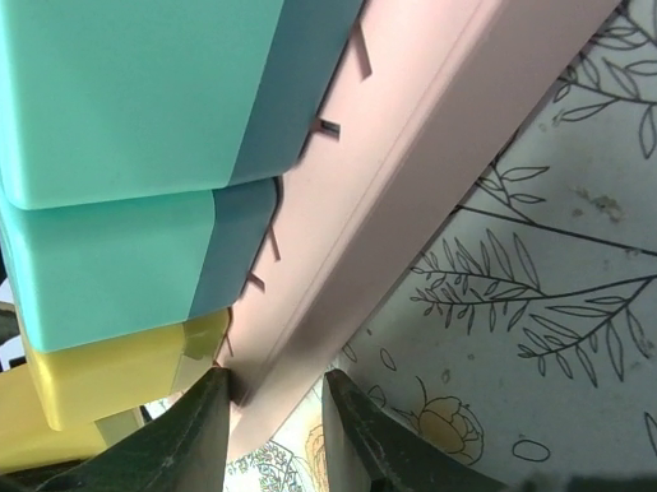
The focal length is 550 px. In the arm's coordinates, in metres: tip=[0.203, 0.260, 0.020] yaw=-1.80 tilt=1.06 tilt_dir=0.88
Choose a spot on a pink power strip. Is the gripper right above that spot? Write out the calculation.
Pink power strip: pixel (452, 63)
Spot straight below the gripper: (276, 379)
Error right in the picture: about 0.057 m
Error up in the picture: about 0.081 m
Picture right, in the arm's axes = (cos(yaw), sin(yaw)) = (cos(-1.80), sin(-1.80)) = (-0.227, -0.974)
Picture up, in the arm's axes = (-sin(yaw), cos(yaw)) = (0.974, -0.227)
Move = error right * picture right + error up * picture up = 0.057 * (-0.227, -0.974) + 0.081 * (0.974, -0.227) = (0.066, -0.074) m
New position = tip + move = (0.203, 0.260) + (0.066, -0.074) = (0.269, 0.186) m
Distance to move = sqrt(0.066^2 + (-0.074)^2) = 0.099 m
Lined up (within 0.02 m)? 0.099 >= 0.02, so no
